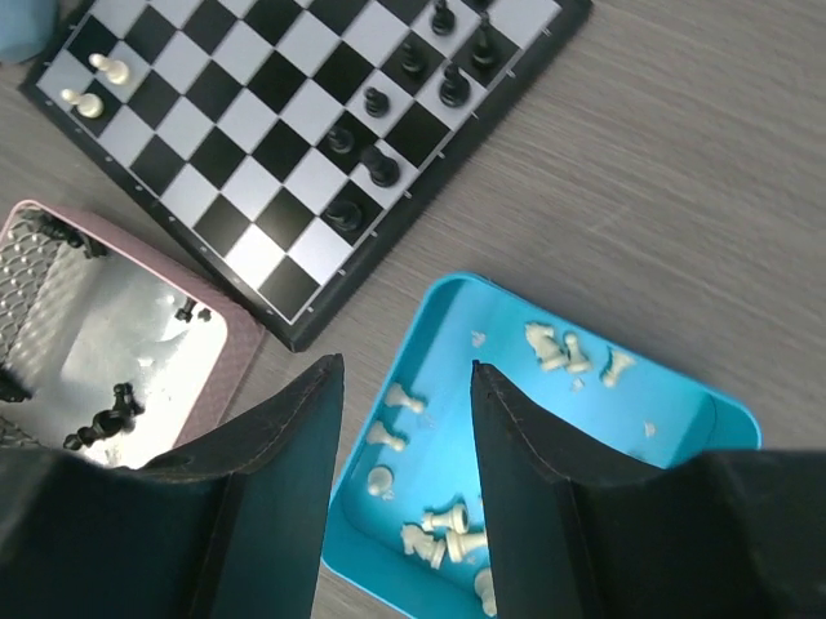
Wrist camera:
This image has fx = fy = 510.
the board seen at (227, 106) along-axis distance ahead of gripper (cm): 23
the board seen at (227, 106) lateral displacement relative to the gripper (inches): 5 left
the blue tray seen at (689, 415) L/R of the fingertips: right
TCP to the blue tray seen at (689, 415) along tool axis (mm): 62
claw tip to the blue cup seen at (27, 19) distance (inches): 15
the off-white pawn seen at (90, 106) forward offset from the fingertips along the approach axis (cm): 24
